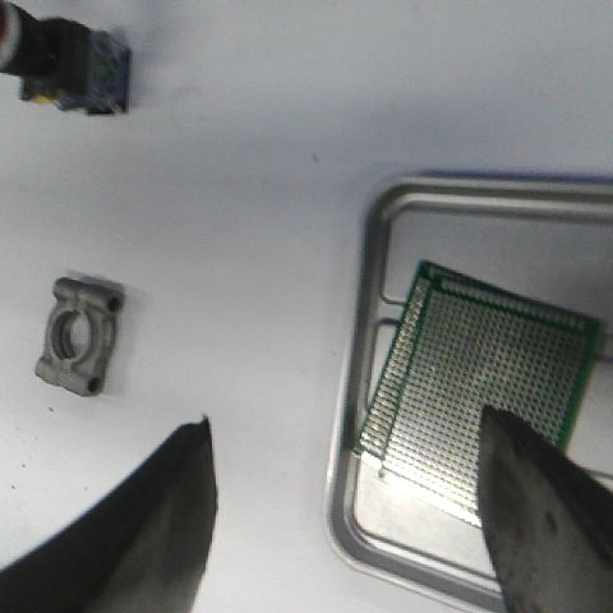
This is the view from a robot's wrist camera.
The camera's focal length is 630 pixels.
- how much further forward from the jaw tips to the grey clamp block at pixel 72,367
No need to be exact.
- about 18 cm
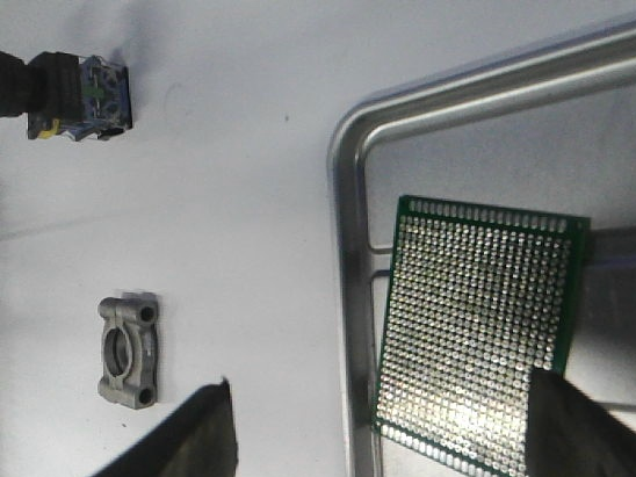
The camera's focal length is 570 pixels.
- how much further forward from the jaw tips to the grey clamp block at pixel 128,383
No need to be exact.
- about 15 cm
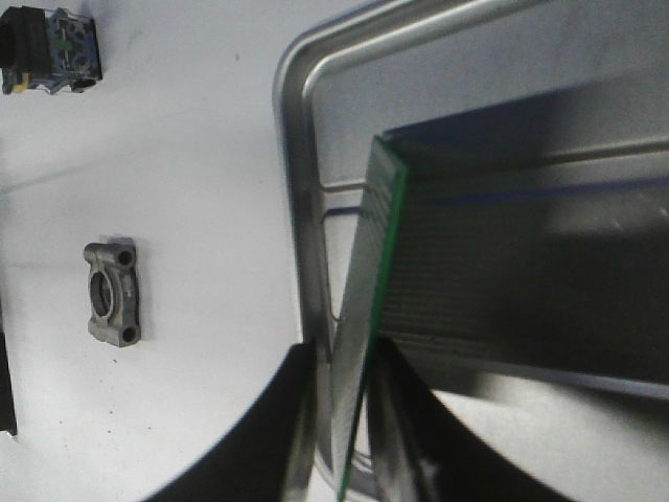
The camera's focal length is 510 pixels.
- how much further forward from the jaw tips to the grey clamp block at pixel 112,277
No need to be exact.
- about 15 cm
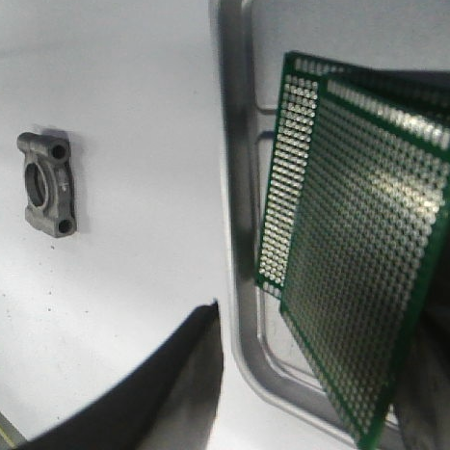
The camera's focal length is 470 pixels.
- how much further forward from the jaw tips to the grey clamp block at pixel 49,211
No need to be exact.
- about 14 cm
